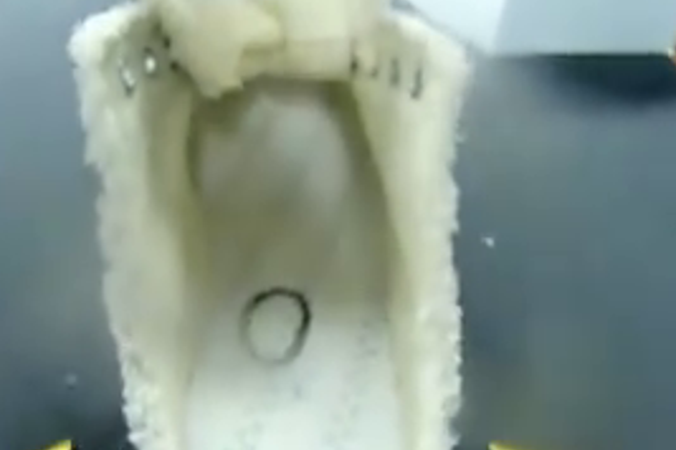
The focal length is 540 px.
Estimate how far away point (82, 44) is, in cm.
10.9
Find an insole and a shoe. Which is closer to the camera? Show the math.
Insole: pixel (292, 431), depth ≈ 14.4 cm
Shoe: pixel (269, 115), depth ≈ 25.2 cm
Compare the depths: 14.4 < 25.2
Closer to the camera: insole
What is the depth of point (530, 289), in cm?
20.1
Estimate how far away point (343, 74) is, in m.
0.191
